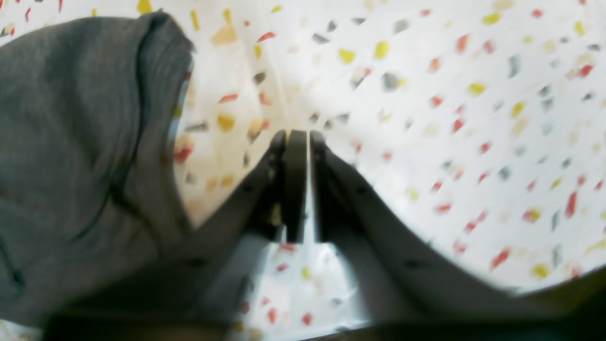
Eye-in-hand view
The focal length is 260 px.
Query: Next: point (9,54) or point (584,213), which is closer to the camera?
Result: point (9,54)
Query: How far is point (120,205) from where the picture was taken?
Result: 7.2 in
Query: What's the 3D distance point (584,213) to point (120,205)?
Result: 13.6 in
Query: What distance separates point (13,128) from the camera?
Result: 6.6 in
Query: Depth to point (253,74), please.
Result: 7.1 in
